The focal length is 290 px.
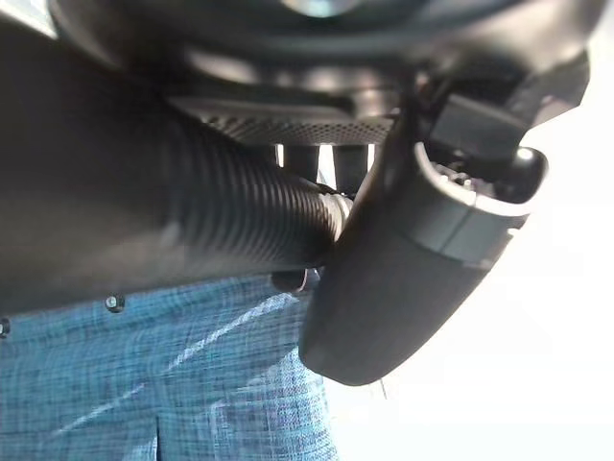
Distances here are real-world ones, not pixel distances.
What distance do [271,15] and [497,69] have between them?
0.038 m

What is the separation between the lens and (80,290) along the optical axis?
3.8cm

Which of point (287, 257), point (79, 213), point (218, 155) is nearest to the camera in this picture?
point (79, 213)

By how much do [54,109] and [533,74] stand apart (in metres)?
0.070

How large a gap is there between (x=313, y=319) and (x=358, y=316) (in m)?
0.015

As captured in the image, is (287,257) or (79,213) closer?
(79,213)

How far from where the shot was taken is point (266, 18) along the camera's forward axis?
0.039 metres

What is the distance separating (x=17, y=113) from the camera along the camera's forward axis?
3.0 centimetres

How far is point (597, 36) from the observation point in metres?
0.042

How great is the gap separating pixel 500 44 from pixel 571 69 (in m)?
0.016

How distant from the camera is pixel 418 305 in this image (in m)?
0.064

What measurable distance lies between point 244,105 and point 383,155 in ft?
0.097

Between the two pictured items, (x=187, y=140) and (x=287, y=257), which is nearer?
(x=187, y=140)

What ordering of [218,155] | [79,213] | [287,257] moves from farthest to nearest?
1. [287,257]
2. [218,155]
3. [79,213]

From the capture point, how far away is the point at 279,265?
0.251 feet

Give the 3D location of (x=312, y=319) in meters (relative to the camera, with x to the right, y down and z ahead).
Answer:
(-0.002, 0.021, 0.079)

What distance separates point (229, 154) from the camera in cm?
5.8

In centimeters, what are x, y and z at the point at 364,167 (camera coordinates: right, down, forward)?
(2.0, -3.3, 13.1)

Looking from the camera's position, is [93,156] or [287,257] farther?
[287,257]

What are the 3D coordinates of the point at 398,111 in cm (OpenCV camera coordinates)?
(1.6, -2.7, 6.0)

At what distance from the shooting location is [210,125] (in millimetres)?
63

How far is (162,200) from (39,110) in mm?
16

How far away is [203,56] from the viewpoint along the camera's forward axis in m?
0.045
